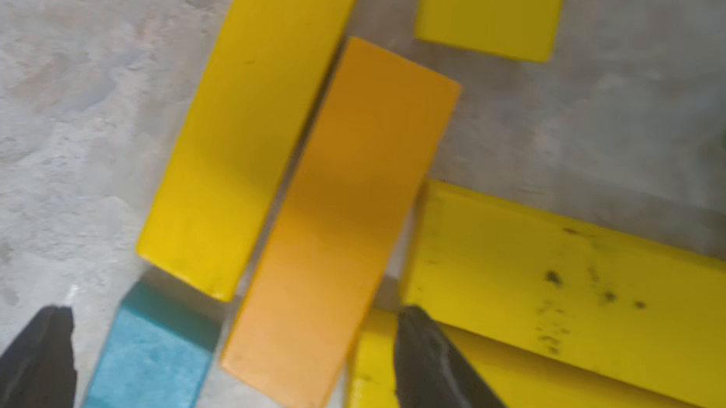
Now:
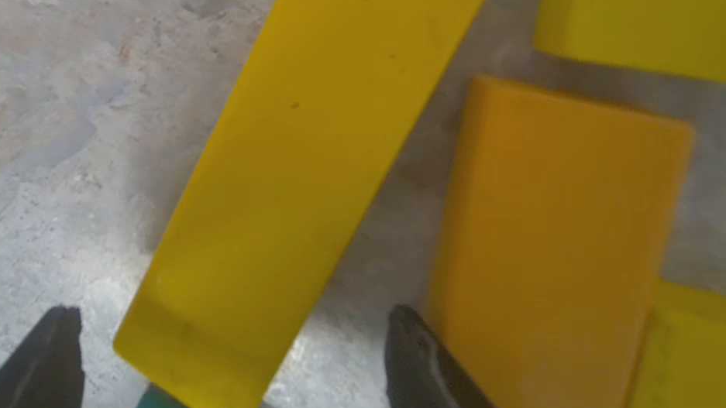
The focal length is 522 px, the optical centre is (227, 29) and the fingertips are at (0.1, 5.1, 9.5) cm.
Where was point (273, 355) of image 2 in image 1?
[247, 243]
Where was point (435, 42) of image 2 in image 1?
[332, 15]
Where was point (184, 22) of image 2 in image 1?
[185, 11]
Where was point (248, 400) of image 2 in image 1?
[230, 276]
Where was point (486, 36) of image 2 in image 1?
[387, 29]
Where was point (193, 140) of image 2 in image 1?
[184, 94]
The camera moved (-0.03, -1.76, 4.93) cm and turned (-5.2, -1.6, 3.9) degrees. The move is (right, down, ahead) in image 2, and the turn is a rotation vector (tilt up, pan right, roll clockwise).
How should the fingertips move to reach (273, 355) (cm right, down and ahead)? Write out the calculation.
In image 1: (247, 243)
Lens distortion: small
With the camera's turn undone = (247, 243) rotated by (5.2, 1.6, -3.9) degrees = (273, 188)
Shift in y = 188 - 355 = -167 px
Pixels from centre = 188 - 29 = 159 px
Depth = (focal length · move down - pixels from centre · move ahead) / shift = (522 · (-1.76) - 159 · 4.93) / (-167) = (-918.72 - 783.87) / (-167) = -1702.59 / (-167) = 10.2 cm
Right of the camera ≈ 0.9 cm
Down from the camera ≈ 5.9 cm
From the fingertips = (right, down, depth) - fingertips = (0.9, 5.9, 10.2) - (0.1, 5.1, 9.5) = (0.8, 0.8, 0.7) cm
Between the fingers? maybe
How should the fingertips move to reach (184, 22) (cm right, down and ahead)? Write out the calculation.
In image 1: (185, 11)
Lens distortion: small
With the camera's turn undone = (185, 11) rotated by (5.2, 1.6, -3.9) degrees = (197, -34)
Shift in y = -34 - 22 = -56 px
Pixels from centre = -34 - 29 = -63 px
Depth = (focal length · move down - pixels from centre · move ahead) / shift = (522 · (-1.76) - (-63) · 4.93) / (-56) = (-918.72 - (-310.59)) / (-56) = -608.13 / (-56) = 10.9 cm
Right of the camera = (x - centre x) · depth / focal length = (184 - 227) · 10.9 / 522 = -0.9 cm
Down from the camera = (y - centre y) · depth / focal length = (22 - 29) · 10.9 / 522 = -0.1 cm
From the fingertips = (right, down, depth) - fingertips = (-0.9, -0.1, 10.9) - (0.1, 5.1, 9.5) = (-1.0, -5.2, 1.4) cm
Between the fingers? no
